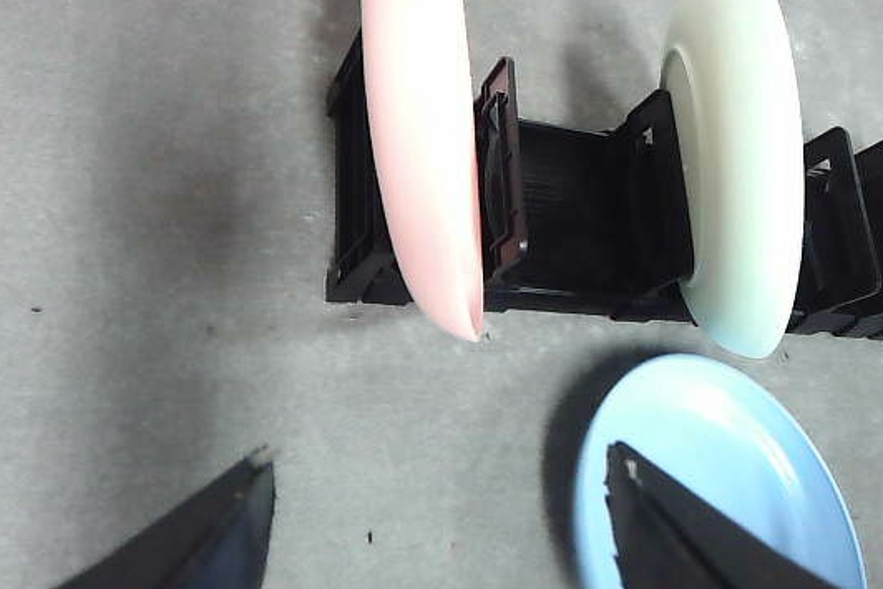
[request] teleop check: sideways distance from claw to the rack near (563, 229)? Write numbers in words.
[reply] Right: seven centimetres.
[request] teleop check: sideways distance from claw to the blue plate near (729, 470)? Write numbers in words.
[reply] Right: sixteen centimetres.
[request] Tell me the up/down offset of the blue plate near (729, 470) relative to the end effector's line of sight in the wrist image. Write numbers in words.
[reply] Down: eighteen centimetres.
